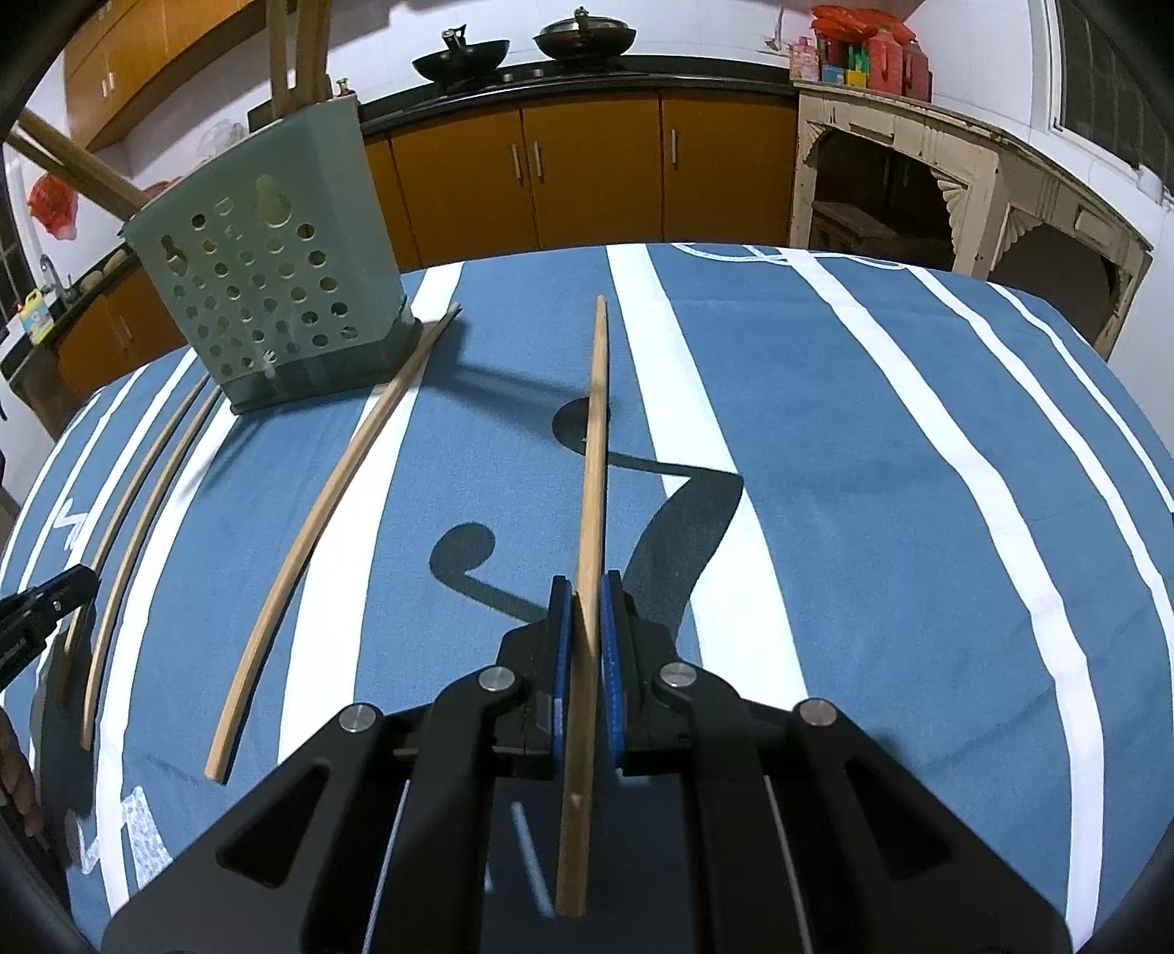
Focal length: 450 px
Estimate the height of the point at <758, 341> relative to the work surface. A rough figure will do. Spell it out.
Zero centimetres

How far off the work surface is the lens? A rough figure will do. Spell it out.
Twelve centimetres

